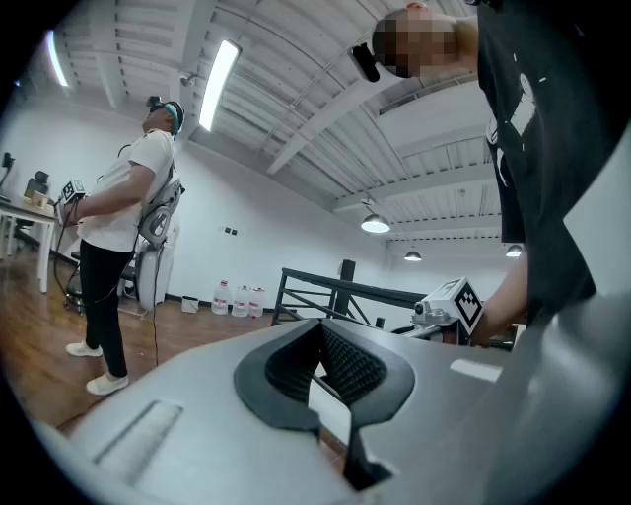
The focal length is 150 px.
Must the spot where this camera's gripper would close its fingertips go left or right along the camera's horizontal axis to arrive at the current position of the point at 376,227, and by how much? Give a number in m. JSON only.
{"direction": "right", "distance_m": 1.041}

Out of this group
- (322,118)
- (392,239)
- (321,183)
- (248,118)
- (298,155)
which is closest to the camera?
(322,118)

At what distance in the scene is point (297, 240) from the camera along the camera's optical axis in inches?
123.30

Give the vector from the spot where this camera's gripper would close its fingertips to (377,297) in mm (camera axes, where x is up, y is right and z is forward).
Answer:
(-199, 314, 642)

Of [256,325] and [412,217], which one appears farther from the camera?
[412,217]

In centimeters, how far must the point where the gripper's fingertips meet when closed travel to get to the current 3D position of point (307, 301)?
112.4

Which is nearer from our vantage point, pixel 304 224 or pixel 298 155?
pixel 298 155

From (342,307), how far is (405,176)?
8.462 ft

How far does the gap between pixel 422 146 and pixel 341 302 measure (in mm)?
2633

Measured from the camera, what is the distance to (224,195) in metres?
2.21

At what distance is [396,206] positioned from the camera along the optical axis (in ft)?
10.98

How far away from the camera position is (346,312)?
2234mm

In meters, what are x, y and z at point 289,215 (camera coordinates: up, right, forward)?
(0.733, -0.583, 3.009)

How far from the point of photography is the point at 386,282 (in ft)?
16.16

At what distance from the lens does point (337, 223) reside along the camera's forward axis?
3889 millimetres

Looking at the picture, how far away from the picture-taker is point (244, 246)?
245.8 cm

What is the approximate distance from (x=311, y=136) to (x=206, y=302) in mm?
2983

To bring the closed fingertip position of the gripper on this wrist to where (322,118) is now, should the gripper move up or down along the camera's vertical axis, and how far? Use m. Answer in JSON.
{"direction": "up", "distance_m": 1.677}

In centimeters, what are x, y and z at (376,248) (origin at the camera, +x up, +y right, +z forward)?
(9.7, 211.4, 515.1)

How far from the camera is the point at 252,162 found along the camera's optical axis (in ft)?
7.94

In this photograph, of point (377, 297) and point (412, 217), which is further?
point (412, 217)

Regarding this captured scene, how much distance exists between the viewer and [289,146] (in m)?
1.97

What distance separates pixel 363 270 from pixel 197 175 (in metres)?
4.77

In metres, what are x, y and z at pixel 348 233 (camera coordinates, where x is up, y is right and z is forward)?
(0.499, 0.884, 4.160)

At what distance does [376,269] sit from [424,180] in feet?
11.67

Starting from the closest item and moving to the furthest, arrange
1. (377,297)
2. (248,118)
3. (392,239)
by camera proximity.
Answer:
1. (377,297)
2. (248,118)
3. (392,239)

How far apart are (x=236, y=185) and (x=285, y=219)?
113.3cm
